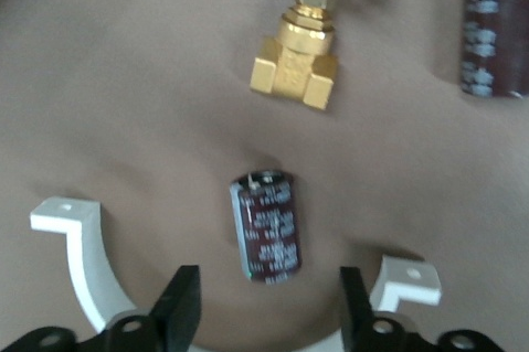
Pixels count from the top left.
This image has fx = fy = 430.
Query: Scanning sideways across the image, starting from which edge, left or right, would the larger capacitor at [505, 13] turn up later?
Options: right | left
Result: left
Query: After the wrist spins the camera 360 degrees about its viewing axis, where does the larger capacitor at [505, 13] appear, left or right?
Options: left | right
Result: right
